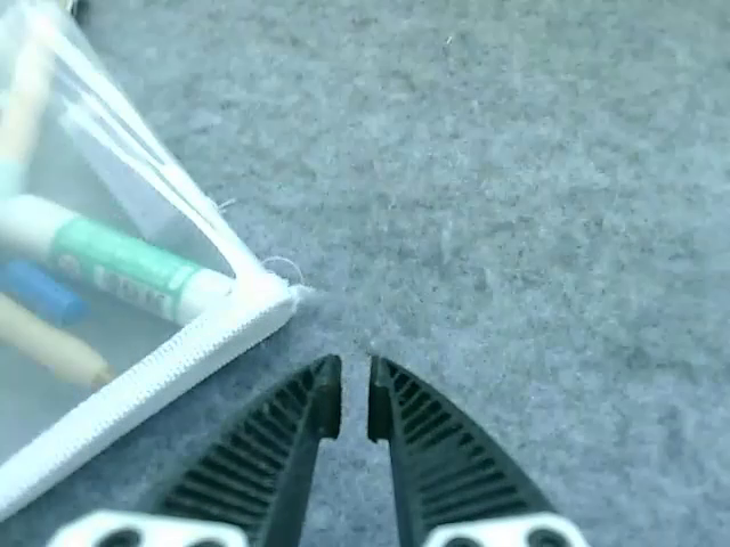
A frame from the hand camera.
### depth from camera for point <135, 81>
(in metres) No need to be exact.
0.21 m

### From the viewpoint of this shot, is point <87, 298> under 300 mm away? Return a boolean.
true

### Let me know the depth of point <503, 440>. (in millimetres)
153 mm

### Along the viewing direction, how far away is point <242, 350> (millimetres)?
153 mm

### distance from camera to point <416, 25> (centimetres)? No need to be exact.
22 cm

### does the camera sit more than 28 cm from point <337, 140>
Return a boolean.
false

